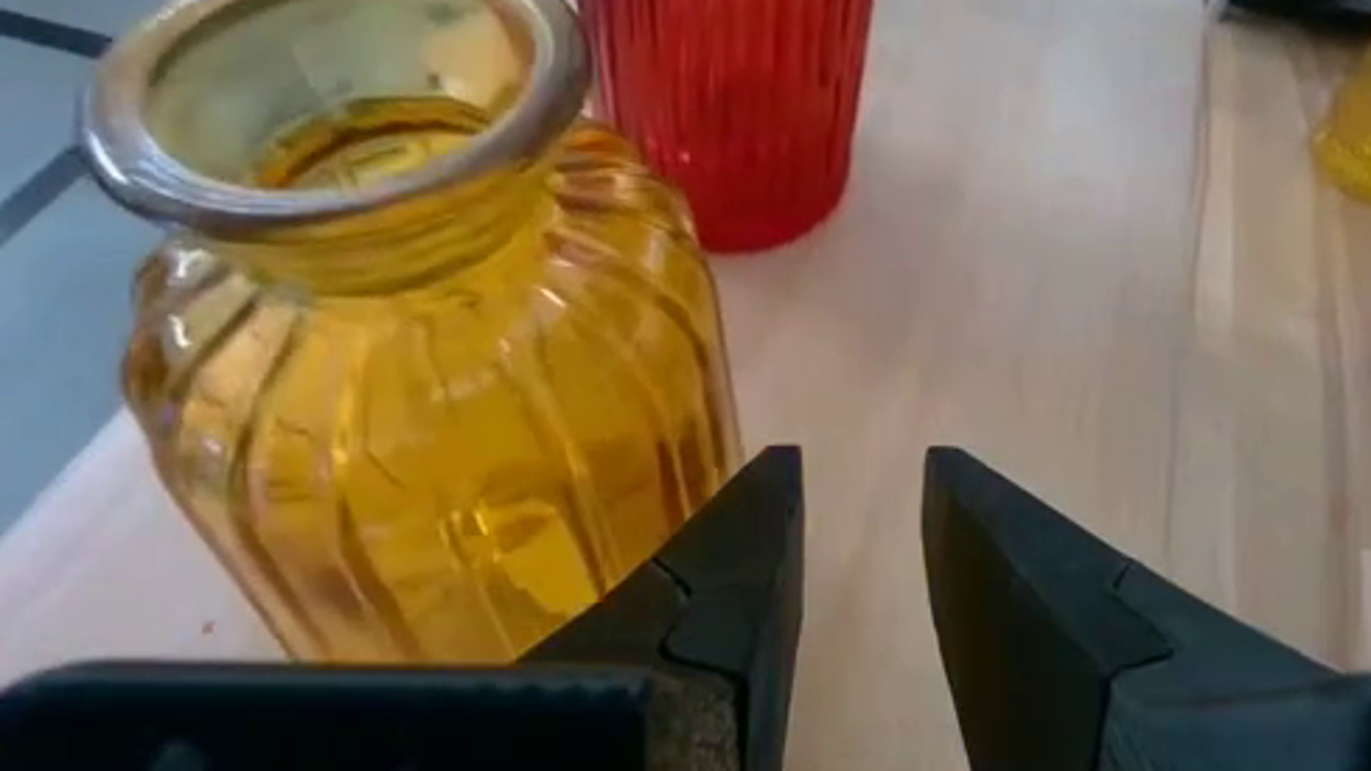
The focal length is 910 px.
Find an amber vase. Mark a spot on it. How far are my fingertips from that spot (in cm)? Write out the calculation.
Where the fingertips would meet: at (875, 490), depth: about 11.0 cm
Amber vase: at (424, 365), depth: about 7.0 cm
Ahead = object depth - fingertip depth = 7.0 - 11.0 = -4.0 cm
Right of the fingertips: about -3.8 cm
Down from the fingertips: about -1.6 cm
Straight-line distance = sqrt(ahead^2 + right^2 + down^2) = sqrt((-4.0)^2 + (-3.8)^2 + (-1.6)^2) = 5.7 cm
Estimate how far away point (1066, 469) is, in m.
0.173
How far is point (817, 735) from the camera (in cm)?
14.2
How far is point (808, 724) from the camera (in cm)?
14.3
